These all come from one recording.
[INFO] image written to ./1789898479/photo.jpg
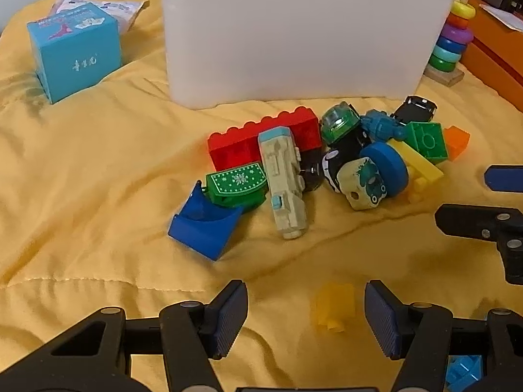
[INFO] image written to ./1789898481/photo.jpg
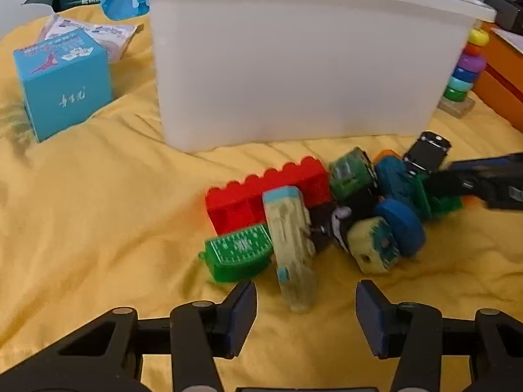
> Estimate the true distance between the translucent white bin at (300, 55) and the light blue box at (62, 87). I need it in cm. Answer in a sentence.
Taking depth into account, the translucent white bin at (300, 55) and the light blue box at (62, 87) are 20.0 centimeters apart.
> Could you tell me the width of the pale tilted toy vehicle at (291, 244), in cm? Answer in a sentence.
The real-world width of the pale tilted toy vehicle at (291, 244) is close to 2.3 centimeters.
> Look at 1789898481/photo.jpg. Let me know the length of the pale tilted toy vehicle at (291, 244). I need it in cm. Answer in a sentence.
The length of the pale tilted toy vehicle at (291, 244) is about 6.7 centimeters.
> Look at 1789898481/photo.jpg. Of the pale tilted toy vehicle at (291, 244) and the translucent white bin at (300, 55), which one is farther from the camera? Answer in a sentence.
Of the translucent white bin at (300, 55) and the pale tilted toy vehicle at (291, 244), the camera is farther from the translucent white bin.
